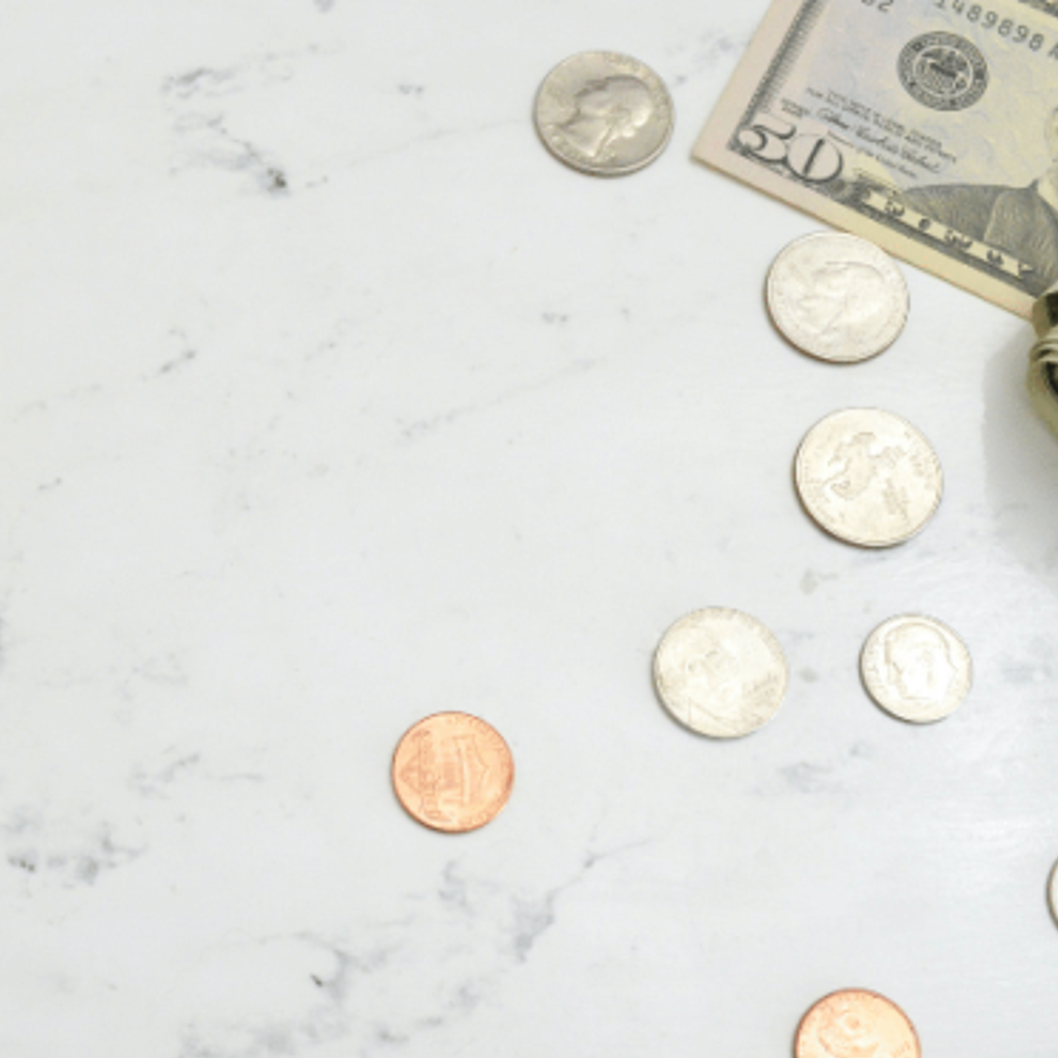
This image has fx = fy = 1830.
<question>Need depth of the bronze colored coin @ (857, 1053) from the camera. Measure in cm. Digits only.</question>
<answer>27.7</answer>
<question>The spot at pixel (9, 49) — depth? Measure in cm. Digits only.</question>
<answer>31.1</answer>
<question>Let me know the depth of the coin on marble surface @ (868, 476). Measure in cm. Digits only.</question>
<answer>29.4</answer>
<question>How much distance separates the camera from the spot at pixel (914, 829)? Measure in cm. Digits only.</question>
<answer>28.7</answer>
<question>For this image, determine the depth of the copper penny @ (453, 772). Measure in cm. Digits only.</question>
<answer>28.4</answer>
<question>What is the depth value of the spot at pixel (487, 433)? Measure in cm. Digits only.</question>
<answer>29.7</answer>
